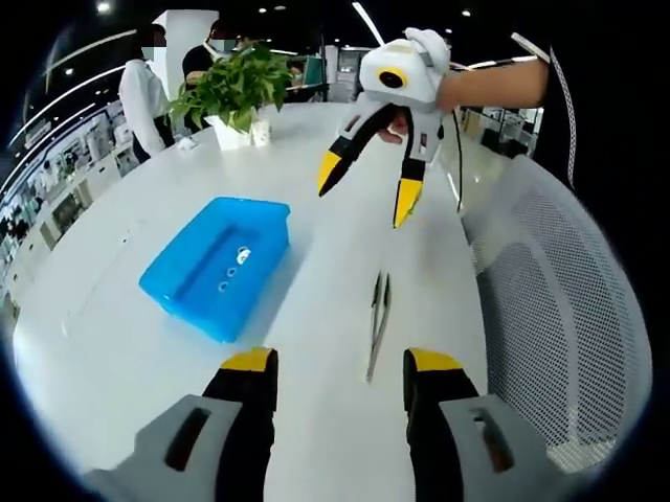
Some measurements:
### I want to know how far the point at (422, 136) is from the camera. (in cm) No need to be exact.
About 19 cm

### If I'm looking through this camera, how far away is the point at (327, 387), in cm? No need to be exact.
About 16 cm

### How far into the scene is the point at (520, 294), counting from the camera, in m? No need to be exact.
About 0.20 m

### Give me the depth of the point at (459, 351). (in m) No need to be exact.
About 0.18 m

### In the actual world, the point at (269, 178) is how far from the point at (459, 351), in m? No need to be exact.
About 0.43 m

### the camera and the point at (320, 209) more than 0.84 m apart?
Nope

